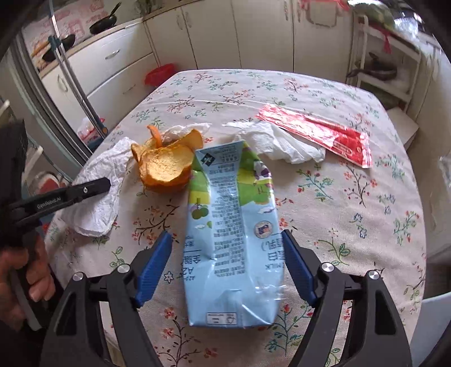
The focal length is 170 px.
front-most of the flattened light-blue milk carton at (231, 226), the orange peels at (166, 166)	flattened light-blue milk carton
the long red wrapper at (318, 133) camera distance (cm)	18
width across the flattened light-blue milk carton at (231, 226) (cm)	6
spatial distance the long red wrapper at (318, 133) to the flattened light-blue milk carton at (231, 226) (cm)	16
